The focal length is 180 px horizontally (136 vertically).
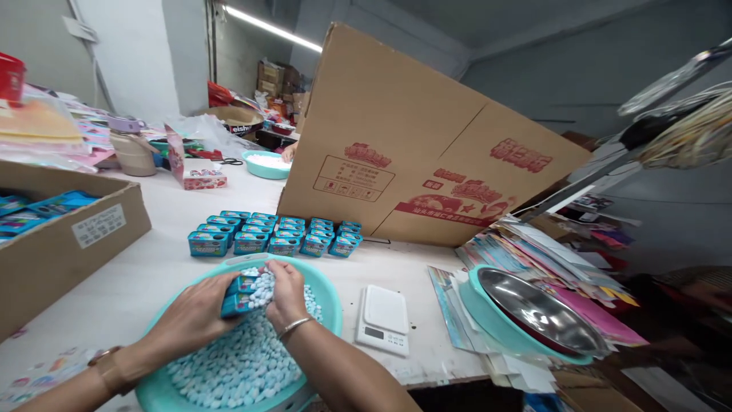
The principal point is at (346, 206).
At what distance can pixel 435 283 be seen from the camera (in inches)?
27.66

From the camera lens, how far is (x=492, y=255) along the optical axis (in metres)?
0.81

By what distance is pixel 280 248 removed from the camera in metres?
0.53

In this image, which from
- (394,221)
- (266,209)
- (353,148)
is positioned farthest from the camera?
(266,209)

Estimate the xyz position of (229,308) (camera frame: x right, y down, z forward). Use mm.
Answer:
(-174, 202, 265)

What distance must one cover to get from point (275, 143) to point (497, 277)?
367.2 cm

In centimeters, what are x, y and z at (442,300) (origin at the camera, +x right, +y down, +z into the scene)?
(35.0, 45.8, 64.7)

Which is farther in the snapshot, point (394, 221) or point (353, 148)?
point (394, 221)

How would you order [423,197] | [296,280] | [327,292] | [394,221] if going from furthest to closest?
[394,221] > [423,197] > [327,292] > [296,280]

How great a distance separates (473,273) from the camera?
0.57 m

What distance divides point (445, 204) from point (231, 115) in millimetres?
2097

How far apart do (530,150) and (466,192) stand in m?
0.24

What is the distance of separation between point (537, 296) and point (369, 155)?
830 millimetres

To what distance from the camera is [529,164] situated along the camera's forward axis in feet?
2.01

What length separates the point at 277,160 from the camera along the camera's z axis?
1.13 metres

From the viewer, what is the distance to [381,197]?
25.80 inches

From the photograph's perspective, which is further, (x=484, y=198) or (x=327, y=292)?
(x=484, y=198)

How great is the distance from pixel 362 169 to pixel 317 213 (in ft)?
0.92

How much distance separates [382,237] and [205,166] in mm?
920

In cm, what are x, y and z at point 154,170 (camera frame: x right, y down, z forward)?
(-79.1, -19.1, 73.5)

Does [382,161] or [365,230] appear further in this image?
[365,230]

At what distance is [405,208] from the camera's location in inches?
28.01

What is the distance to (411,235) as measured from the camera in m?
0.83
